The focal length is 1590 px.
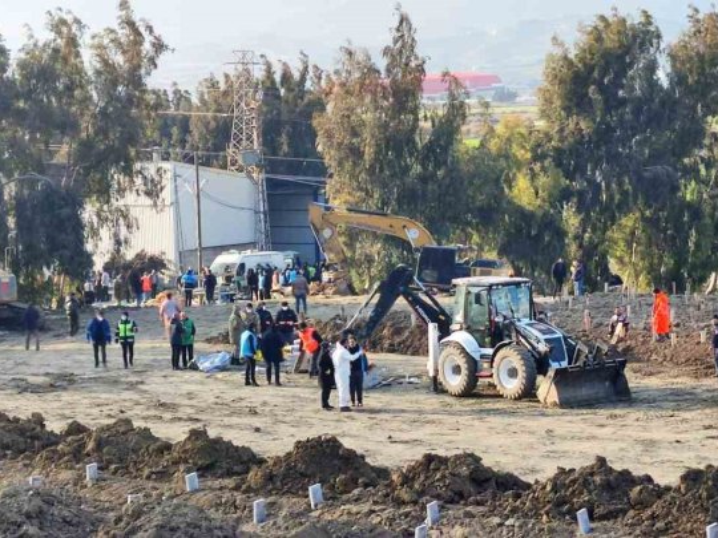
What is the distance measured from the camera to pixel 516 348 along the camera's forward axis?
25215 mm

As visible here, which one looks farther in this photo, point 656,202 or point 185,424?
point 656,202

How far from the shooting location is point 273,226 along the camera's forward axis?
69.2m

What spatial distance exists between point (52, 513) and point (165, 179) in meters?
42.3

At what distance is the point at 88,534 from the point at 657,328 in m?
16.0

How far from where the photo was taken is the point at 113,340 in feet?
117

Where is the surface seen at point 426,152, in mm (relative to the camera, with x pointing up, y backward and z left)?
(4027, -54795, -2311)

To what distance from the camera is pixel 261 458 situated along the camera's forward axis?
19.7m

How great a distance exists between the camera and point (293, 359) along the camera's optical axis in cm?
3092

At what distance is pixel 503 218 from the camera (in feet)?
178

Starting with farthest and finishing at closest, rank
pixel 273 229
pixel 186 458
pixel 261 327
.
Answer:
pixel 273 229 → pixel 261 327 → pixel 186 458

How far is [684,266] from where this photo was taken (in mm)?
52998

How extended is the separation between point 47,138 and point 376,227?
13969mm

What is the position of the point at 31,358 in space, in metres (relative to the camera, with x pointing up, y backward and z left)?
(-1.86, -33.66, 6.85)

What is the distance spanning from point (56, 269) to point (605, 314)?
70.1ft

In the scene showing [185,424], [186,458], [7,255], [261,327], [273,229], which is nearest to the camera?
[186,458]

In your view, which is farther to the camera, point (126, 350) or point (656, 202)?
point (656, 202)

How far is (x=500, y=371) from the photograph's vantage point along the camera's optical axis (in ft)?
83.6

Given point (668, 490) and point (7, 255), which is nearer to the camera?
point (668, 490)

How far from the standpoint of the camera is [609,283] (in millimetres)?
50399

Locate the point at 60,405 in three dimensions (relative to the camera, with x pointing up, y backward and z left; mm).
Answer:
(-2268, -26620, 4938)

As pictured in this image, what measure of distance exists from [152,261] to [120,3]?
351 inches

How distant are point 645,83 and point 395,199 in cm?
929
